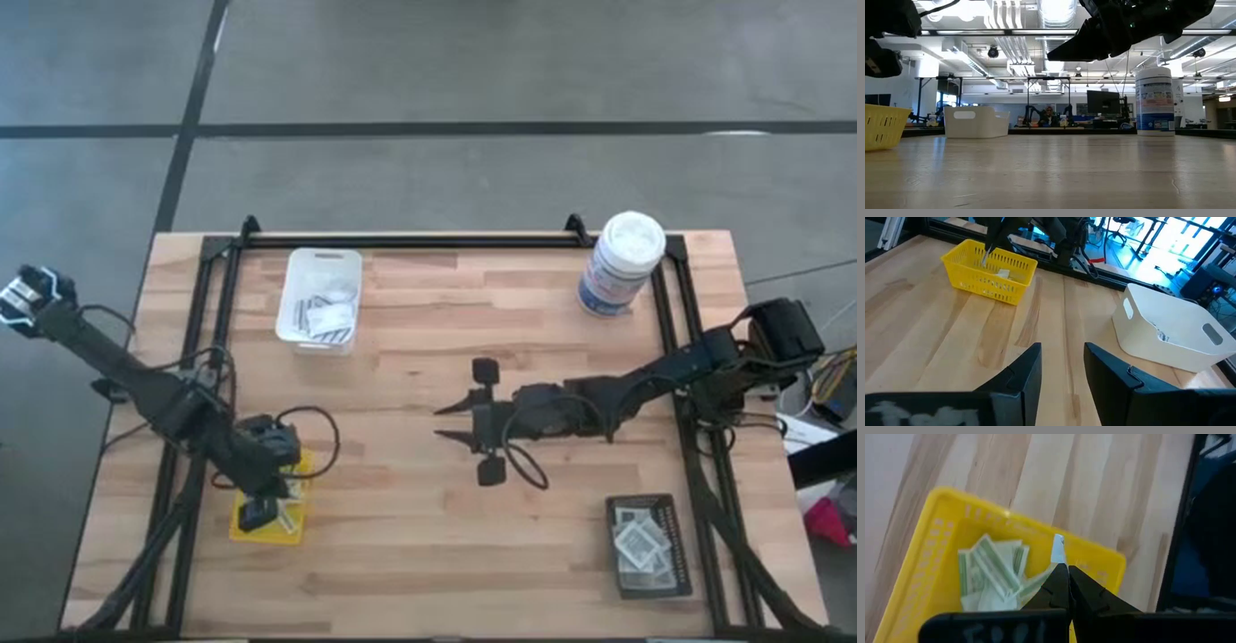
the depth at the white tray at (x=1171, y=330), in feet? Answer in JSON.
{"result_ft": 1.5}

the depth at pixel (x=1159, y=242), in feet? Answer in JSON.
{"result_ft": 12.9}

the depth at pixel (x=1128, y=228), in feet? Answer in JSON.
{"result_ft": 13.1}

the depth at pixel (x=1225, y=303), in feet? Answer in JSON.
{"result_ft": 9.1}

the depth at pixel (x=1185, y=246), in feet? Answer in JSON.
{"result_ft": 12.5}

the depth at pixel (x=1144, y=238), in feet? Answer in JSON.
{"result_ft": 13.1}

